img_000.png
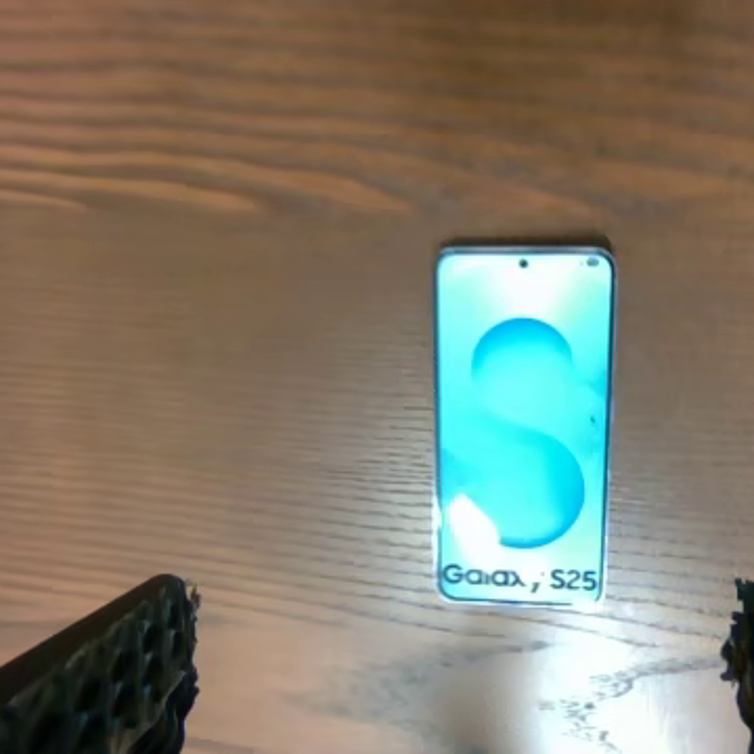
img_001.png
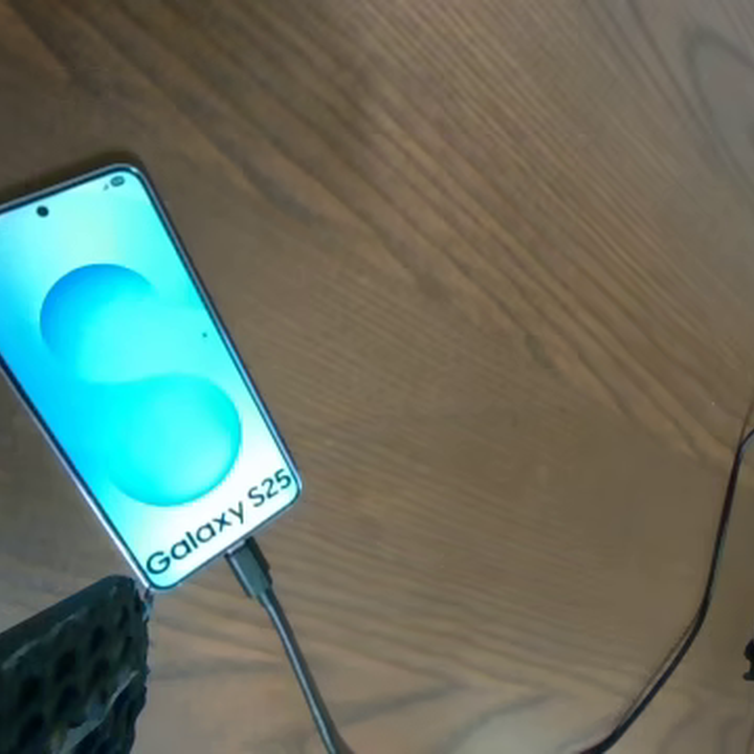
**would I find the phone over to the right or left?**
Left.

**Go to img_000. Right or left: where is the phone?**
Right.

